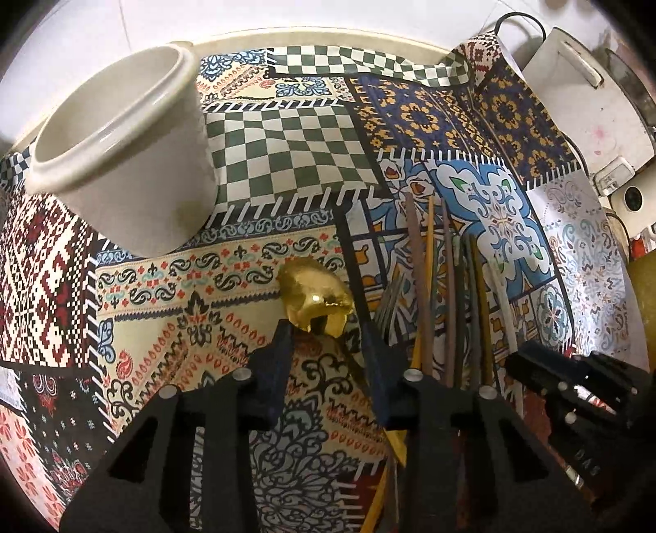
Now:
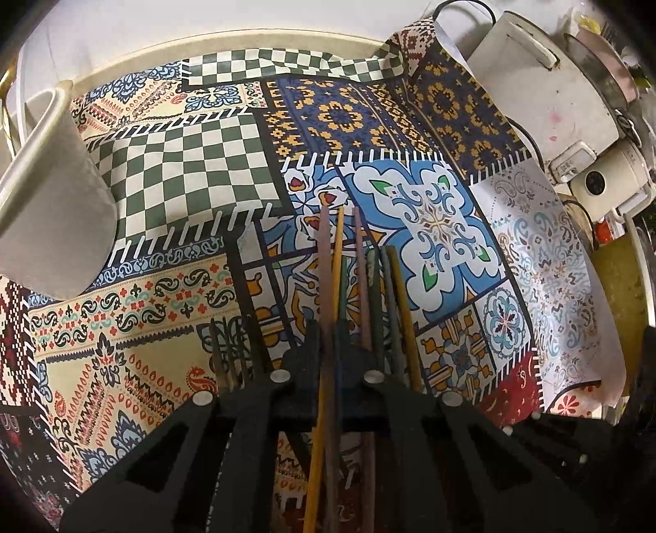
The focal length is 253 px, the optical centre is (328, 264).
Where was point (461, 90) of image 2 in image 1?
[522, 103]
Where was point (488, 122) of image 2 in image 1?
[545, 134]
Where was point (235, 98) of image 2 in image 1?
[324, 89]
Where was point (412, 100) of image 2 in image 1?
[477, 108]
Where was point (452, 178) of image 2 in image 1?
[512, 183]
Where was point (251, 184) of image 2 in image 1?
[353, 167]
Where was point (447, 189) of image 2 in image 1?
[508, 191]
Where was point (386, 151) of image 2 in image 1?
[460, 152]
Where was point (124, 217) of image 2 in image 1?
[224, 183]
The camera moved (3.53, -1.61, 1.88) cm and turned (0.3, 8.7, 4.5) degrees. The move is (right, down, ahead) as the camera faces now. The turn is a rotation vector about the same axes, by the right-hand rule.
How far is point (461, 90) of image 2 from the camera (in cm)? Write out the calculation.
Same point in image 1: (522, 103)
Lens distortion: too large to triangulate
Depth by eye ≈ 16.2 cm
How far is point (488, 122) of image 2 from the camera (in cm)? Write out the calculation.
Same point in image 1: (545, 134)
Lens distortion: too large to triangulate
Depth by eye ≈ 16.2 cm
